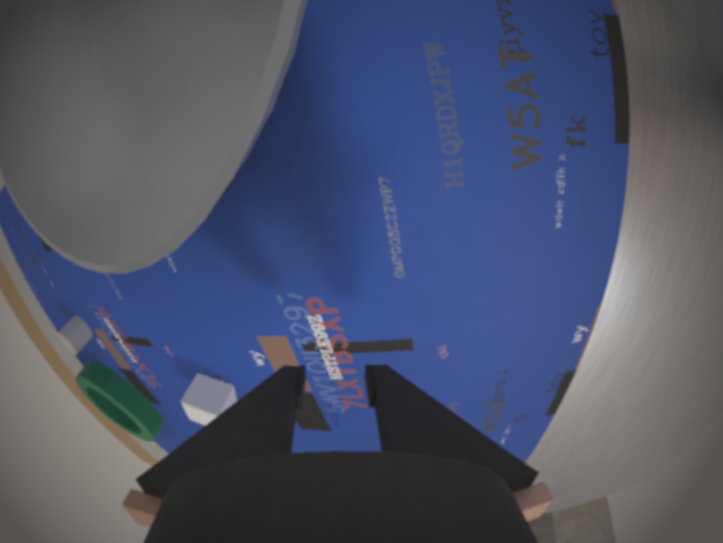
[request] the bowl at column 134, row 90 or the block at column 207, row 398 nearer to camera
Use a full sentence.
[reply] Of the bowl at column 134, row 90 and the block at column 207, row 398, nearest the camera position is the bowl.
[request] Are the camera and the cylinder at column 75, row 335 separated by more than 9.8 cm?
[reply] Yes
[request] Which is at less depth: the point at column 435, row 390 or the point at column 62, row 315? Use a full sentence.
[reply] The point at column 435, row 390 and the point at column 62, row 315 differ in depth, and the closer of them is the point at column 435, row 390.
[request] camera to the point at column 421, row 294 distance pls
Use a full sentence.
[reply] The estimated depth of the point at column 421, row 294 from the camera is 12.1 cm.
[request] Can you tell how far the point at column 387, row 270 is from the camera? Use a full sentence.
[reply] In this image, the depth of the point at column 387, row 270 is roughly 11.7 cm.
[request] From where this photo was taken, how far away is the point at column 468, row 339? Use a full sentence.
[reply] From the look of it, the point at column 468, row 339 is 13.2 cm from the camera.
